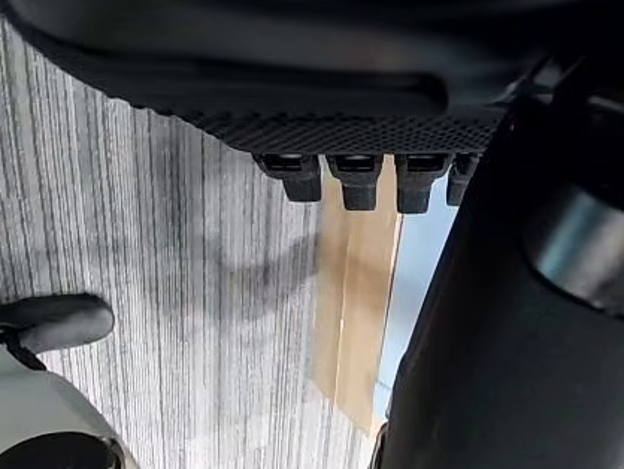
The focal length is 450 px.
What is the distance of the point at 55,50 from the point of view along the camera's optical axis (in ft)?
0.23

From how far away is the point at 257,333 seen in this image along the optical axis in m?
0.75

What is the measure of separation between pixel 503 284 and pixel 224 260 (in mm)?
643

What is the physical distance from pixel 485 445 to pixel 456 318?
0.077 feet

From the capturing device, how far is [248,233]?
690mm

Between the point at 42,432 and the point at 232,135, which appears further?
the point at 42,432

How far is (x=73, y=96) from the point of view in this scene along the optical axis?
1.834 ft

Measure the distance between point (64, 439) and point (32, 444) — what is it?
0.061ft

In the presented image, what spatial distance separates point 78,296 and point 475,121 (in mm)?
638

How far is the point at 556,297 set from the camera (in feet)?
0.20

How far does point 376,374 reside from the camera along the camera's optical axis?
2.334 ft

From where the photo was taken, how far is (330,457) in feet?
3.23

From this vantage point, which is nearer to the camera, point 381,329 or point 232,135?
point 232,135

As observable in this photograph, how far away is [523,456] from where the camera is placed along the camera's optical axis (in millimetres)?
72

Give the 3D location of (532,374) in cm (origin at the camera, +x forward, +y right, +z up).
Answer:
(6.7, 3.5, -2.2)

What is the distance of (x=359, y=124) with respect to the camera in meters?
0.09

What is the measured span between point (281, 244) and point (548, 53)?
670 millimetres

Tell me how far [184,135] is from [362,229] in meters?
0.29

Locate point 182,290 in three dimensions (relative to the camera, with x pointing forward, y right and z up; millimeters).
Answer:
(677, -176, -79)

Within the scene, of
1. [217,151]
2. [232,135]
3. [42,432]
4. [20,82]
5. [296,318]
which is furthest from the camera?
[296,318]

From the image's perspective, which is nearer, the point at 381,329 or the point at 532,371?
the point at 532,371

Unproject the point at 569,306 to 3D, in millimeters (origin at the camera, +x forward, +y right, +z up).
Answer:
(60, 37, -10)

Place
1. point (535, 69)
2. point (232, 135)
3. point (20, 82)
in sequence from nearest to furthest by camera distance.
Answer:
point (535, 69) < point (232, 135) < point (20, 82)
